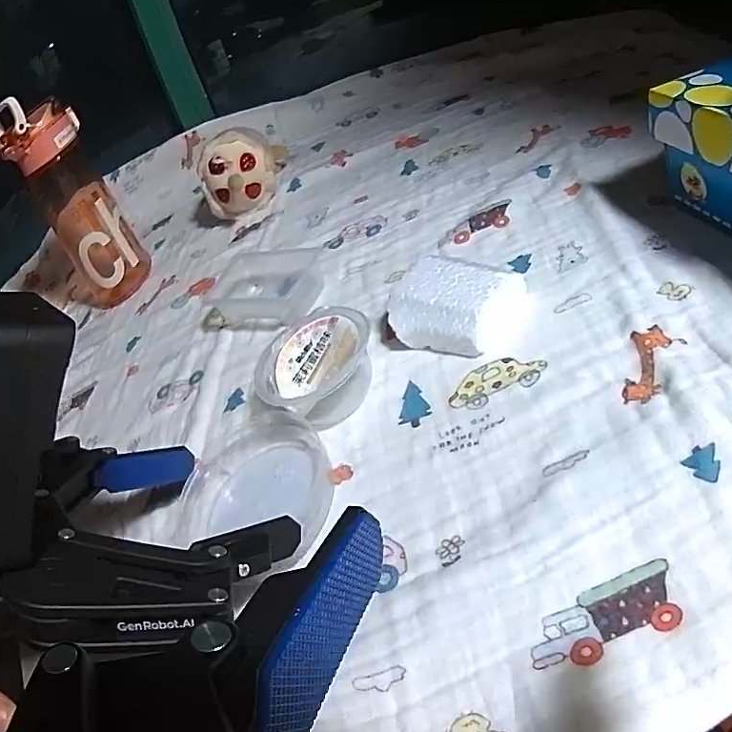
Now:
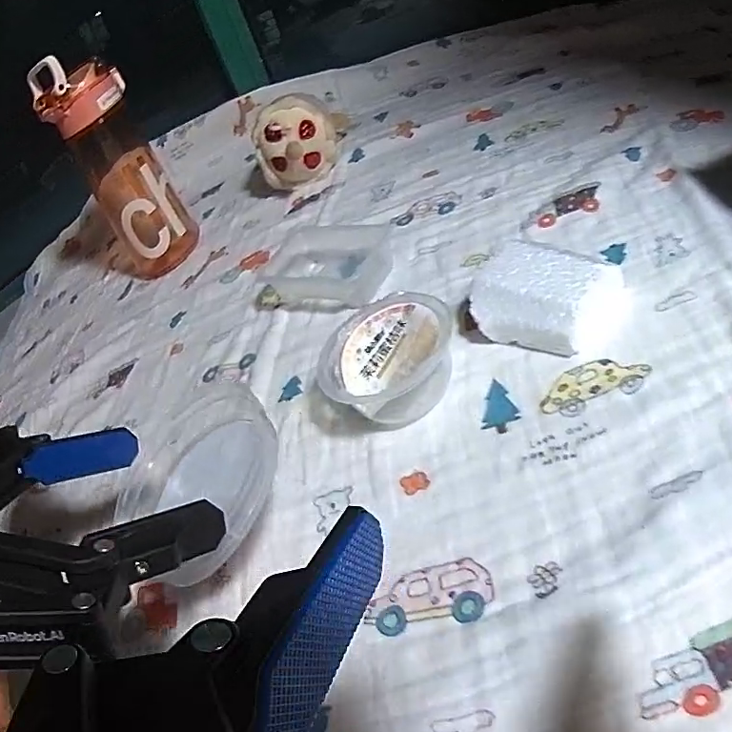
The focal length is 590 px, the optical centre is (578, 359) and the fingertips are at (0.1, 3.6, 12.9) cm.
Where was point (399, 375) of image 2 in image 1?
[325, 380]
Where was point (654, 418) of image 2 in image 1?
[548, 407]
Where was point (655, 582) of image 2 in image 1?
[544, 548]
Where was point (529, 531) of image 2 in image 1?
[437, 510]
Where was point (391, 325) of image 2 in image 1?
[318, 336]
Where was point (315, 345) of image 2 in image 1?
[255, 359]
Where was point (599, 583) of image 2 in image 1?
[496, 551]
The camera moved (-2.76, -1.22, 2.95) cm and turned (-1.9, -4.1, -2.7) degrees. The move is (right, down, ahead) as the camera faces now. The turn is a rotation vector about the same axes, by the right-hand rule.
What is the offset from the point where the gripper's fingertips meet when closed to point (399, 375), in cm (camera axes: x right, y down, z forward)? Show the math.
Same point in image 1: (325, 380)
Lens distortion: too large to triangulate
Depth ≈ 26.7 cm
Right of the camera ≈ -8.4 cm
Down from the camera ≈ 0.8 cm
Offset = (right, down, depth) - fingertips = (-8.4, 0.8, 26.7) - (0.1, 3.6, 12.9) = (-8.5, -2.8, 13.8) cm
Between the fingers? no
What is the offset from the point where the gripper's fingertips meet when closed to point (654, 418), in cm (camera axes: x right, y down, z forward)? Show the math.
Same point in image 1: (548, 407)
Lens distortion: small
Corrected for the turn = (548, 407) rotated by (1.9, 4.1, 2.7) degrees = (588, 387)
Disparity in x = 588 - 654 = -66 px
Pixels from centre = 588 - 578 = 10 px
Depth = (focal length * move right - pixels from centre * move ahead) / disparity = (590 * (-2.76) - 10 * 2.95) / (-66) = (-1628.4 - 29.5) / (-66) = -1657.9 / (-66) = 25.1 cm
Right of the camera = (x - centre x) * depth / focal length = (654 - 578) * 25.1 / 590 = 3.2 cm
Down from the camera = (y - centre y) * depth / focal length = (418 - 359) * 25.1 / 590 = 2.5 cm
Offset = (right, down, depth) - fingertips = (3.2, 2.5, 25.1) - (0.1, 3.6, 12.9) = (3.1, -1.1, 12.2) cm
Between the fingers? no
